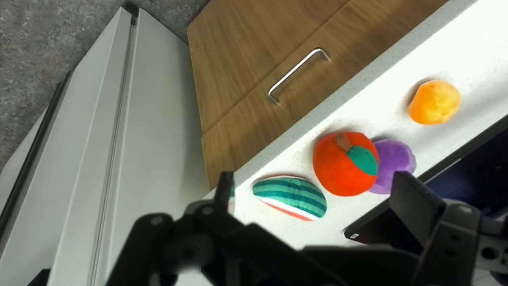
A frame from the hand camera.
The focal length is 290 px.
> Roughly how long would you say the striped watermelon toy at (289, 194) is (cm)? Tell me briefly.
It comes to about 10.5 cm.
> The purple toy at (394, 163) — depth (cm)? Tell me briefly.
Roughly 37.0 cm.
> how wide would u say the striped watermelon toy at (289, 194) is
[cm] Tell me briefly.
I'd put it at 5.2 cm.
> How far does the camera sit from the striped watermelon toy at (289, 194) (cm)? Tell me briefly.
Maybe 38.4 cm.
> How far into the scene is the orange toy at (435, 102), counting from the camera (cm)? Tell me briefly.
The depth is 33.3 cm.
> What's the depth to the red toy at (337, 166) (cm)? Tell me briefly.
Its depth is about 34.2 cm.
